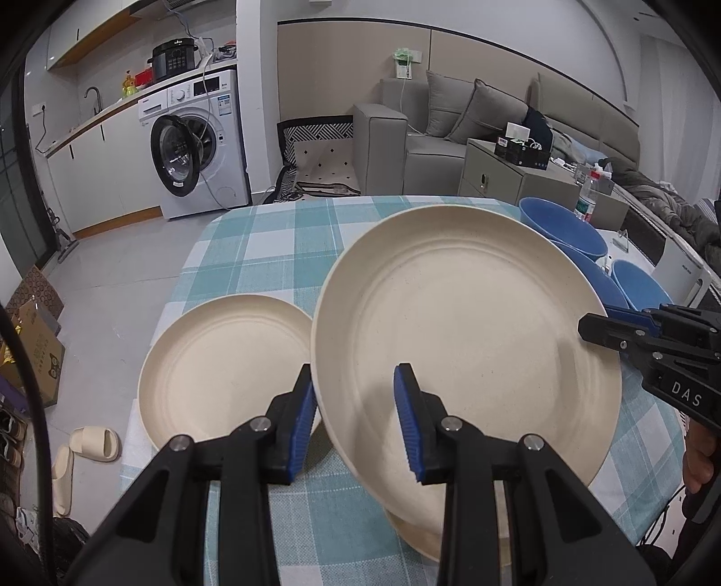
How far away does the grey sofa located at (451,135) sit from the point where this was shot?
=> The grey sofa located at (451,135) sits about 1429 mm away.
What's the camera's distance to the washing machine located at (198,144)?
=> 1081 mm.
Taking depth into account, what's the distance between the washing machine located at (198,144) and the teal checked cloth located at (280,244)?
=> It comes to 1200 mm.
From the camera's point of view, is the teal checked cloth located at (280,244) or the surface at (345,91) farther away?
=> That's the surface at (345,91).
